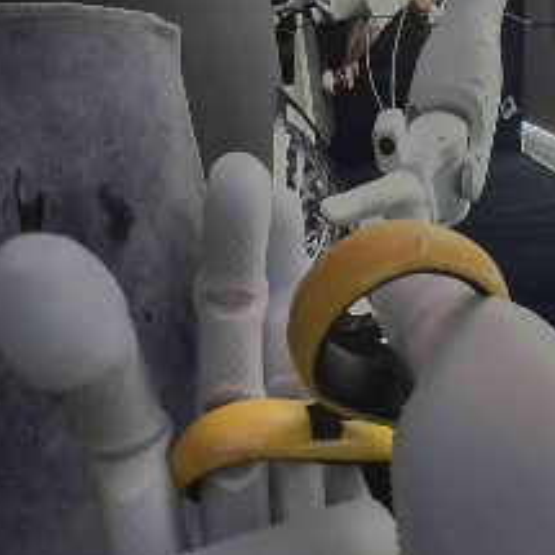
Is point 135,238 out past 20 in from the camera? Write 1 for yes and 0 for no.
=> 0
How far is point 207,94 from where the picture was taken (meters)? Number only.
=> 0.370
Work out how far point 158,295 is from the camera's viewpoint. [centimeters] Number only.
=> 25.4
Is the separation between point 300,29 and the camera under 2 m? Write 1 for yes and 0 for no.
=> 1
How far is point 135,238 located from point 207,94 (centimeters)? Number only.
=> 19.1
